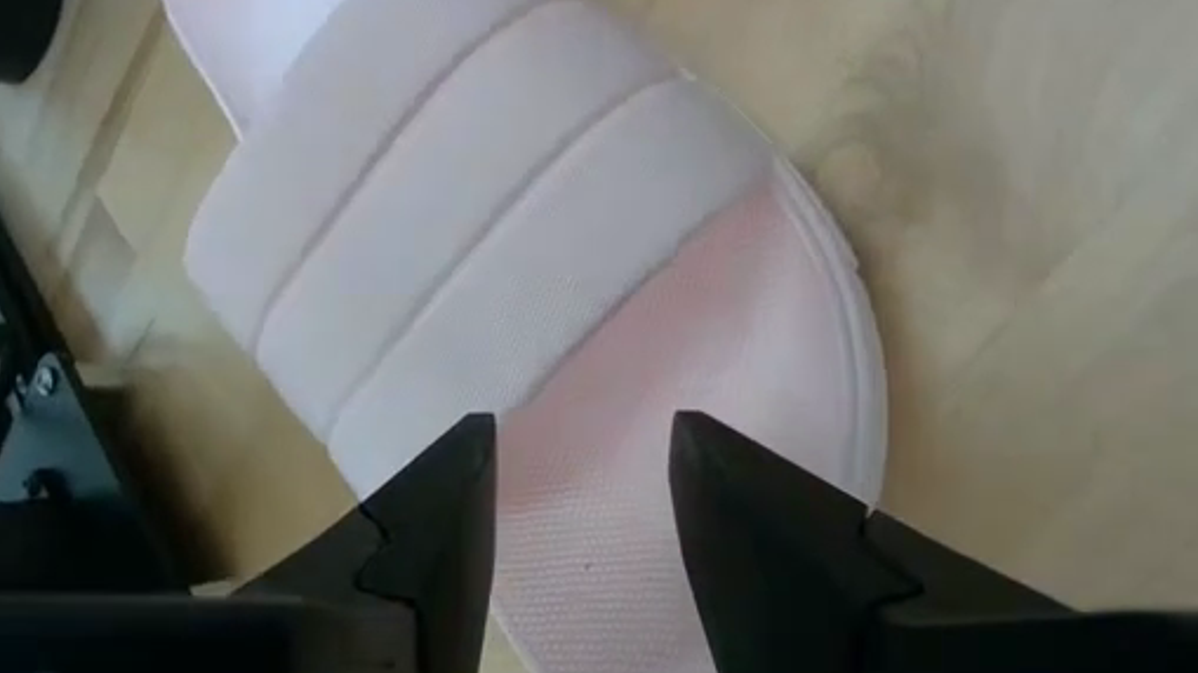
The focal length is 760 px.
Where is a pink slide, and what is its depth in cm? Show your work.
Position in the image: (514, 234)
Opposite edges: (313, 431), (688, 77)
Size in pixels = √((688 - 313)² + (431 - 77)²) = 516 px
True size ≈ 9.7 cm
Distance from the camera = focal length × true size / size in pixels = 760 × 9.7 / 516 = 14.3 cm
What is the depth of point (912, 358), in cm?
12.5
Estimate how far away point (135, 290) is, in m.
0.256
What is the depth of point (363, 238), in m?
0.147
